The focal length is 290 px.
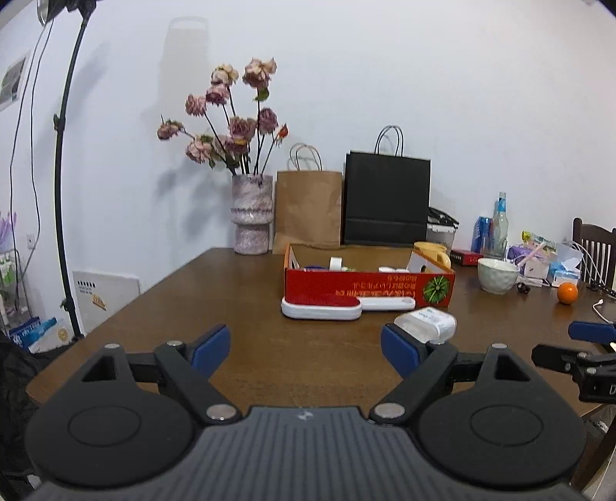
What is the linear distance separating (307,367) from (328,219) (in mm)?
589

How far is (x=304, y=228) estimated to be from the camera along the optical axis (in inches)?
34.65

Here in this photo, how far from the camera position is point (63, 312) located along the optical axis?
1.082 metres

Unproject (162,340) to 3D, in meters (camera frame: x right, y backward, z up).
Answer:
(-0.204, -0.360, -0.118)

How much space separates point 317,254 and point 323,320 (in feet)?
0.914

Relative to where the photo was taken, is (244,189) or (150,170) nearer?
(244,189)

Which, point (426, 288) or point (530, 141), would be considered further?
point (530, 141)

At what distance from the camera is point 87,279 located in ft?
3.378

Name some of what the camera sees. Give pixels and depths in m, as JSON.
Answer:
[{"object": "brush", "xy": [322, 306], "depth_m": 0.452}, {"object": "tub", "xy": [424, 323], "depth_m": 0.368}]

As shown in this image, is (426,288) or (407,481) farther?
(426,288)

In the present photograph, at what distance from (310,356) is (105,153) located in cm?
113.0

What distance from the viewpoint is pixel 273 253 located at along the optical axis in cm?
89.5

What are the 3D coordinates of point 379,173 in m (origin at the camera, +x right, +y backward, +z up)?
(0.212, -0.799, 0.244)

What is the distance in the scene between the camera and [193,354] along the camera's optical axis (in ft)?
0.335

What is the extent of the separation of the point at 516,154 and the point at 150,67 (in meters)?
1.465

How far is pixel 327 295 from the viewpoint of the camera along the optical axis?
0.493 m

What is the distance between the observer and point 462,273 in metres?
0.765

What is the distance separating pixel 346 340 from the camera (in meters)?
0.400
